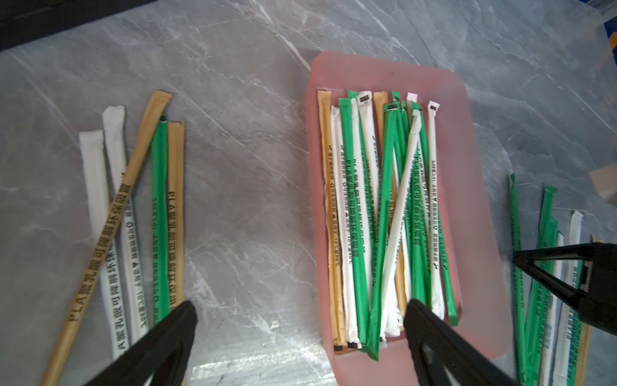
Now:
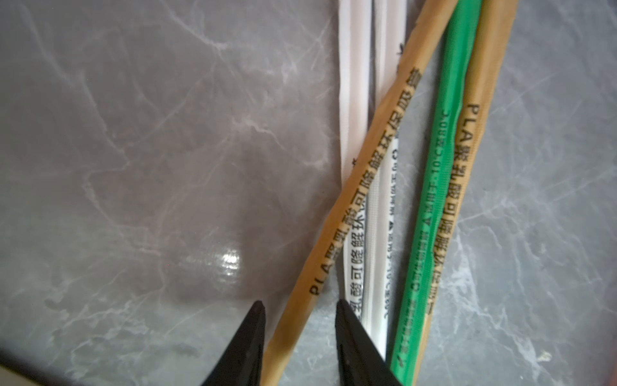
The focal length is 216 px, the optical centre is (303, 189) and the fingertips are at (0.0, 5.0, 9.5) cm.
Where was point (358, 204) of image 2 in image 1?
[98, 256]
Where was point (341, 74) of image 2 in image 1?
[88, 191]
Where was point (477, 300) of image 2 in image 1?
[215, 298]
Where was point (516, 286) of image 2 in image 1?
[238, 282]
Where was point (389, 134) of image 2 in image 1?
[113, 216]
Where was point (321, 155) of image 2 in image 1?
[88, 234]
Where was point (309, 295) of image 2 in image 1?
[68, 322]
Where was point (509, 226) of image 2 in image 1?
[221, 248]
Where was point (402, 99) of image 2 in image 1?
[118, 198]
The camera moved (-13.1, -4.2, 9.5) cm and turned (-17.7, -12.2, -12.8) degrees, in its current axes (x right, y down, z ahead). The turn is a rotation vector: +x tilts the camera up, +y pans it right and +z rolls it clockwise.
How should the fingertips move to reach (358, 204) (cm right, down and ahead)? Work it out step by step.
In image 1: (98, 256)
Lens distortion: small
With the camera's turn undone = (98, 256) rotated by (17.7, 12.2, 12.8) degrees = (173, 149)
Parallax in x = 173 − 358 = -185 px
Pixels from centre = 173 − 303 = -130 px
Depth = (focal length × move right − pixels from centre × move ahead) ÷ parallax = (216 × (-13.1) − (-130) × 9.5) ÷ (-185) = (-2829.6 − (-1235)) ÷ (-185) = -1594.6 ÷ (-185) = 8.6 cm
Right of the camera = (x − centre x) × depth ÷ focal length = (358 − 303) × 8.6 ÷ 216 = 2.2 cm
Down from the camera = (y − centre y) × depth ÷ focal length = (204 − 189) × 8.6 ÷ 216 = 0.6 cm
Offset = (right, down, depth) − fingertips = (2.2, 0.6, 8.6) − (0.0, 5.0, 9.5) = (2.2, -4.4, -0.9) cm
Between the fingers? no
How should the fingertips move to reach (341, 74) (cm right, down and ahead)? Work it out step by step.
In image 1: (88, 191)
Lens distortion: small
With the camera's turn undone = (88, 191) rotated by (17.7, 12.2, 12.8) degrees = (164, 88)
Parallax in x = 164 − 341 = -177 px
Pixels from centre = 164 − 303 = -139 px
Depth = (focal length × move right − pixels from centre × move ahead) ÷ parallax = (216 × (-13.1) − (-139) × 9.5) ÷ (-177) = (-2829.6 − (-1320.5)) ÷ (-177) = -1509.1 ÷ (-177) = 8.5 cm
Right of the camera ≈ 1.5 cm
Down from the camera ≈ -4.3 cm
Offset = (right, down, depth) − fingertips = (1.5, -4.3, 8.5) − (0.0, 5.0, 9.5) = (1.5, -9.3, -1.0) cm
Between the fingers? no
